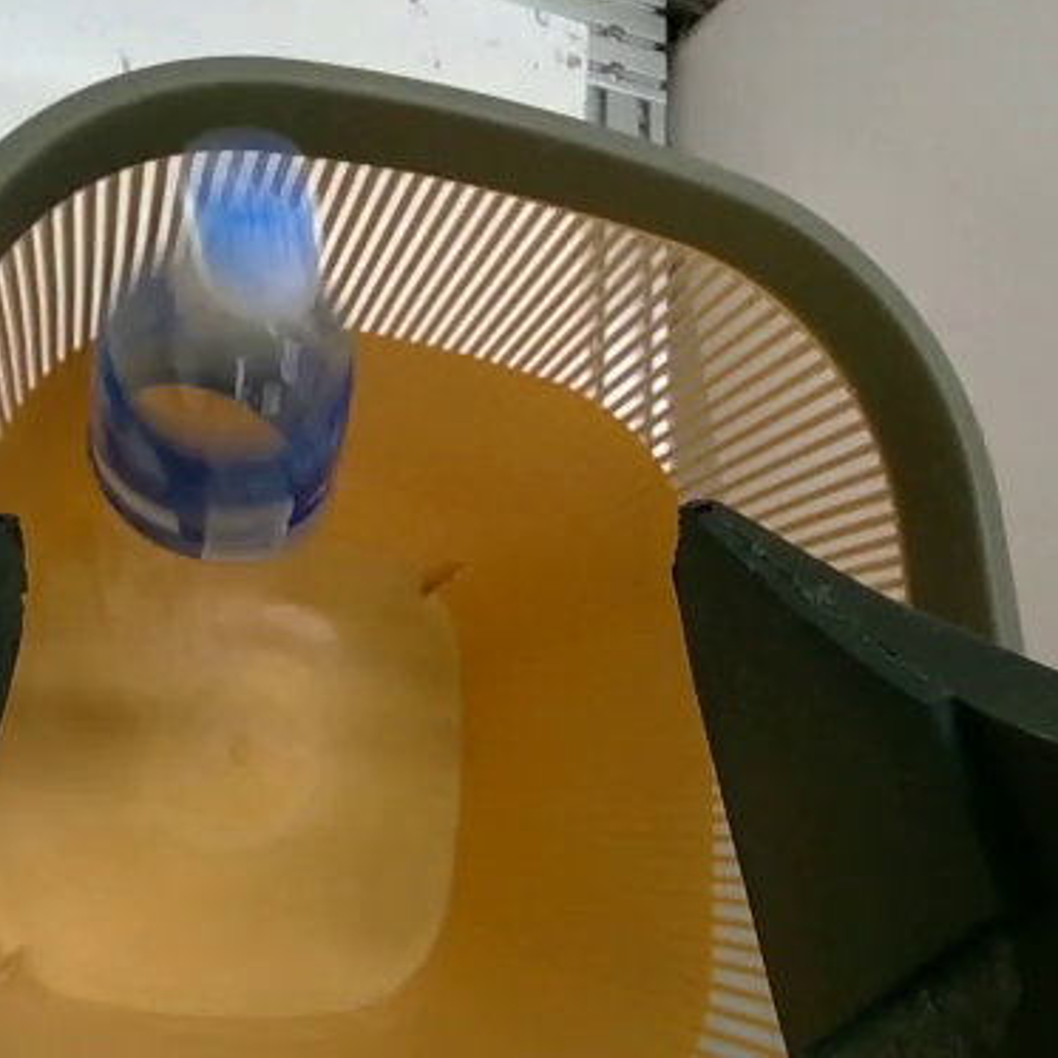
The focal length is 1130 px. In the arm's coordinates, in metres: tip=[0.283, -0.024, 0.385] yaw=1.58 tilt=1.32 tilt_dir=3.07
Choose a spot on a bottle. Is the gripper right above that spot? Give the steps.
Bottle: at (222, 370)
Going straight down, the gripper lands at: (130, 782)
Error right in the picture ≈ -0.005 m (as if seen from straight overhead; perspective puts the point's pixel right of the landing spot)
Error up in the picture ≈ 0.069 m
Picture right, in the arm's axes = (cos(yaw), sin(yaw)) = (cos(1.58), sin(1.58)) = (-0.009, 1.000)
Picture up, in the arm's axes = (-sin(yaw), cos(yaw)) = (-1.000, -0.009)
Move = error right · picture right + error up · picture up = -0.005 · (-0.009, 1.000) + 0.069 · (-1.000, -0.009) = (-0.069, -0.006) m
New position = tip + move = (0.283, -0.024) + (-0.069, -0.006) = (0.214, -0.030) m
Distance to move = √((-0.069)² + (-0.006)²) = 0.069 m
Lined up (within 0.02 m)? 0.069 ≥ 0.02, so no
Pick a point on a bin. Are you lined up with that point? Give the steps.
Bin: at (372, 795)
Going straight down, the gripper lands at: (130, 782)
Error right in the picture ≈ 0.103 m
Error up in the picture ≈ -0.003 m
Picture right, in the arm's axes = (cos(yaw), sin(yaw)) = (cos(1.58), sin(1.58)) = (-0.009, 1.000)
Picture up, in the arm's axes = (-sin(yaw), cos(yaw)) = (-1.000, -0.009)
Move = error right · picture right + error up · picture up = 0.103 · (-0.009, 1.000) + (-0.003) · (-1.000, -0.009) = (0.002, 0.103) m
New position = tip + move = (0.283, -0.024) + (0.002, 0.103) = (0.285, 0.079) m
Distance to move = √(0.002² + 0.103²) = 0.103 m
Lined up (within 0.02 m)? 0.103 ≥ 0.02, so no
